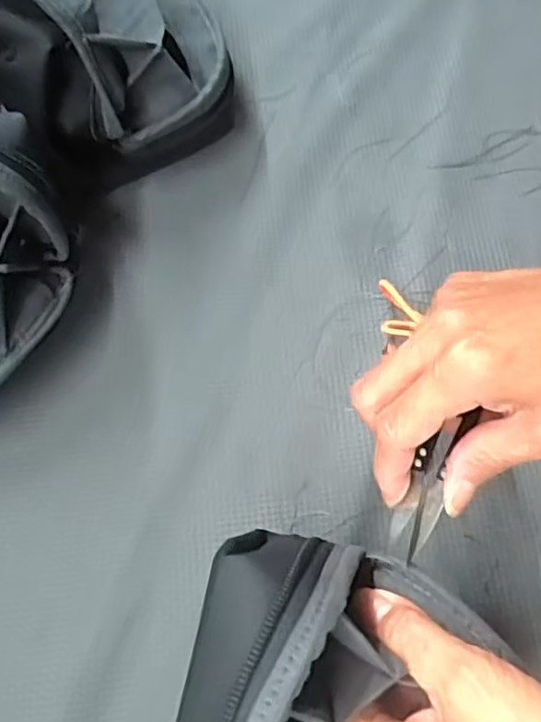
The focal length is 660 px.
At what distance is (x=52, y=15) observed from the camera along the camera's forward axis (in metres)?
0.31

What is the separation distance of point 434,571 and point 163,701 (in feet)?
0.48

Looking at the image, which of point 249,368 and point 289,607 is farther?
point 249,368

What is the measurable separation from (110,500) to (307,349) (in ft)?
0.44

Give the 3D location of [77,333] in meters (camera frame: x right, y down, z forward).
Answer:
(-0.108, -0.016, 0.375)

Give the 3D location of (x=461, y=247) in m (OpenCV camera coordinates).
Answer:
(0.116, -0.069, 0.396)

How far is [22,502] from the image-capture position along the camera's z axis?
1.169 feet

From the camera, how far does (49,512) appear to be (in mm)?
355

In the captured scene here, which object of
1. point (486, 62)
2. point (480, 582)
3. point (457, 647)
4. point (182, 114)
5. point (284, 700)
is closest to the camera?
point (284, 700)

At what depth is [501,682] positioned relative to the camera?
21.0cm

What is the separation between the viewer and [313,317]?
1.245ft

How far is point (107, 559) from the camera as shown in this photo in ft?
1.15

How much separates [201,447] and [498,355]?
0.18 meters

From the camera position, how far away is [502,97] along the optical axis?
43.1 centimetres

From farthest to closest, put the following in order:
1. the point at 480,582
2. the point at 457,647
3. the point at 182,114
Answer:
the point at 182,114
the point at 480,582
the point at 457,647

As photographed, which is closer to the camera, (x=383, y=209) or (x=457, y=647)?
(x=457, y=647)

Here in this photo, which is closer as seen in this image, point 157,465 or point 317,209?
point 157,465

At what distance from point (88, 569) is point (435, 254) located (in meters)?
0.26

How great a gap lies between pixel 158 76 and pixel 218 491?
0.758 feet

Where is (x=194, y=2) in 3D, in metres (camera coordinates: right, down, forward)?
(-0.049, -0.232, 0.417)

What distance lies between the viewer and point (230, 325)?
14.73 inches

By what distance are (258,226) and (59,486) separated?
0.18 meters

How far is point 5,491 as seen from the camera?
14.09 inches
